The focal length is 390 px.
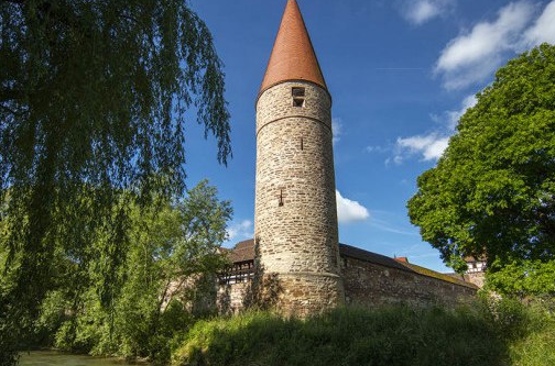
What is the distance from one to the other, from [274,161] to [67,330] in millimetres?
10844

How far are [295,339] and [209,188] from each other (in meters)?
8.12

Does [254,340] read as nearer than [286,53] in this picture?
Yes

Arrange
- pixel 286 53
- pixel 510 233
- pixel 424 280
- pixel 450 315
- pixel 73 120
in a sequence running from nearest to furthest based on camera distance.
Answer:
pixel 73 120 < pixel 450 315 < pixel 510 233 < pixel 286 53 < pixel 424 280

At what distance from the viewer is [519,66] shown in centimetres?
1278

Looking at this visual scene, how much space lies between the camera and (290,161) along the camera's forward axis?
1548cm

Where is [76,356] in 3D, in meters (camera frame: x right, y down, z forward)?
(-8.88, 7.72, 17.84)

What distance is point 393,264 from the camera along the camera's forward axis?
74.8 feet

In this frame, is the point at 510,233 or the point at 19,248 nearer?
the point at 19,248

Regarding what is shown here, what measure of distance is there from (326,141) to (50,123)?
12642mm

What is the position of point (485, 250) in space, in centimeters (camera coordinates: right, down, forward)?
(736, 238, 1333)

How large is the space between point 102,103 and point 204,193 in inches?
488

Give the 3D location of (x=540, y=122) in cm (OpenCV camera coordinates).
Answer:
(746, -172, 1057)

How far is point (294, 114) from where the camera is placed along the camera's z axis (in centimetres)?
1602

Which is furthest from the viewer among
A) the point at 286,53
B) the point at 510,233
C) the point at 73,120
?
the point at 286,53

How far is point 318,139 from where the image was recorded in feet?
52.8

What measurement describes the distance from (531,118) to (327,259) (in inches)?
326

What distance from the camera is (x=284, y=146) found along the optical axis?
1573 centimetres

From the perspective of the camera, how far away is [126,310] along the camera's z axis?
14.5 meters

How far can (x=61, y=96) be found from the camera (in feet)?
15.2

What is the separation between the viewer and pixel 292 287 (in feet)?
45.9

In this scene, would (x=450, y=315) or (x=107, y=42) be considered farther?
(x=450, y=315)

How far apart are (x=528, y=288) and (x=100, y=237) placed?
11.0 metres
